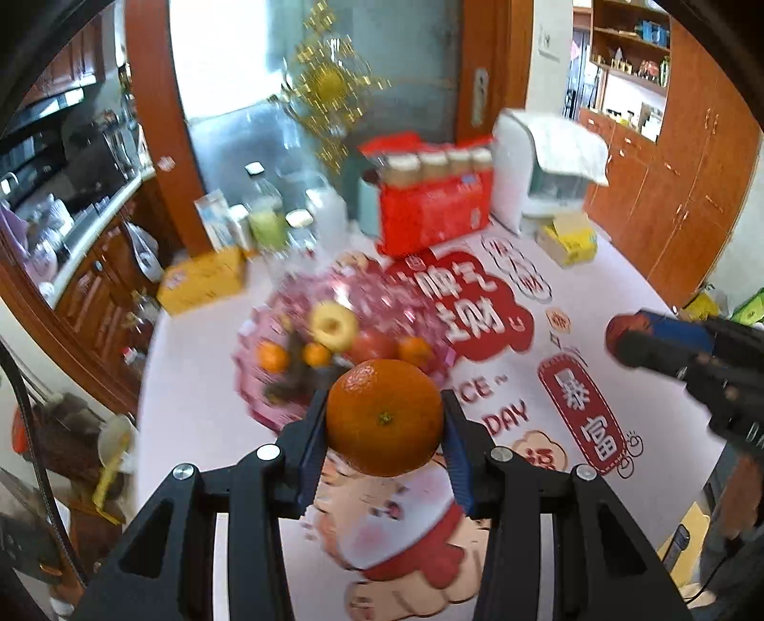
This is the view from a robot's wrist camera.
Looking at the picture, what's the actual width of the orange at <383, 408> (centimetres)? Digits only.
4.1
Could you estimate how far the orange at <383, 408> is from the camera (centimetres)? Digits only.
9.3
